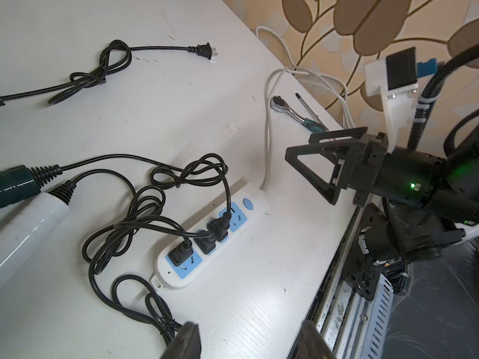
Ignoring left-right and up-down, how far ahead of the fingers along the tool axis is the black plug @ (179, 254)? 16.1 centimeters
Lateral offset, tool tip to the black plug @ (179, 254)? 8.3 centimeters to the left
how far is the power strip @ (172, 277) away from the gripper tips 20.2 centimeters
